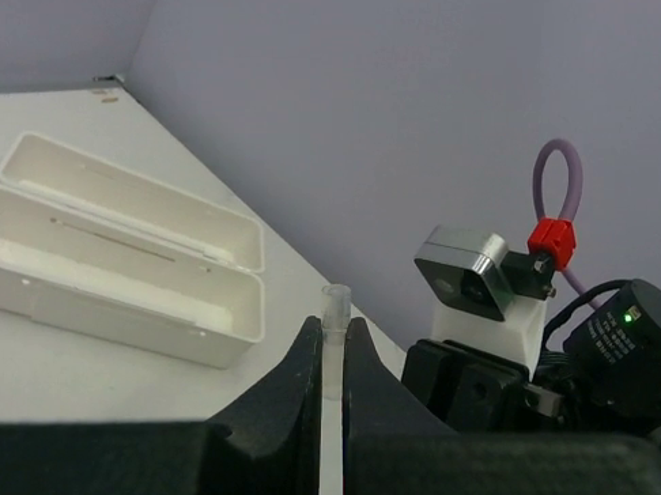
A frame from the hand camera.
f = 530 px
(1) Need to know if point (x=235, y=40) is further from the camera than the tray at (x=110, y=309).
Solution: Yes
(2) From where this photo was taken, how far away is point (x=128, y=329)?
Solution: It's about 0.498 meters away.
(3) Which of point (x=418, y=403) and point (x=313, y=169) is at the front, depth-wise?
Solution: Point (x=418, y=403) is nearer the lens.
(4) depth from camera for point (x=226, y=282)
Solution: 0.593 meters, roughly.
